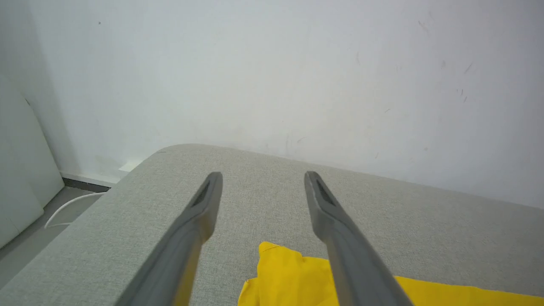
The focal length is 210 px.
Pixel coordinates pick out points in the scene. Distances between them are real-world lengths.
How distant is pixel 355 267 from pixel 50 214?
0.975 metres

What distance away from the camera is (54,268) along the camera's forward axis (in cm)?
20.7

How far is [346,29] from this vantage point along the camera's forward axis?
0.458 m

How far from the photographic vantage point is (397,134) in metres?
0.576

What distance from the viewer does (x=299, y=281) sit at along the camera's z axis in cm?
21.1

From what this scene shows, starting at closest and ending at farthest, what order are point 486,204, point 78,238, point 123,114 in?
point 78,238 → point 486,204 → point 123,114

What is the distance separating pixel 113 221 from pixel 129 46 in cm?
44.9

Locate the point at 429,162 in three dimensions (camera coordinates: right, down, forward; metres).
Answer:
(0.476, 0.047, 0.612)

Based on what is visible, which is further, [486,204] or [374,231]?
[486,204]

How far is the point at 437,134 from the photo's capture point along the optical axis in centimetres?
56.6

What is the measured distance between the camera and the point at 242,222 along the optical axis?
28.0 cm

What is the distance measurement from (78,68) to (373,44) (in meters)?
0.760

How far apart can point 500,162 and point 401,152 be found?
0.317 metres

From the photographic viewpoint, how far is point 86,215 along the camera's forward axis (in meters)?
0.277

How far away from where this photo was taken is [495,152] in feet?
1.902

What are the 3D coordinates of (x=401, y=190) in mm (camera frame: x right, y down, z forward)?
(247, 82, 389)

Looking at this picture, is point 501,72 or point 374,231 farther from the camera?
point 501,72

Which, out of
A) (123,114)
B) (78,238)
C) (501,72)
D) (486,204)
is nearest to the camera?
(78,238)

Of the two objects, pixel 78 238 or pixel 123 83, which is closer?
pixel 78 238

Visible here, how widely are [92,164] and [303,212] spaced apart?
2.639ft

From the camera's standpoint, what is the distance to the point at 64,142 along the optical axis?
68.4 centimetres

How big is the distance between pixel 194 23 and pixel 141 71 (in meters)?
0.196

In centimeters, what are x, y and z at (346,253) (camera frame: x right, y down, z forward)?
(2.3, 3.2, 6.3)
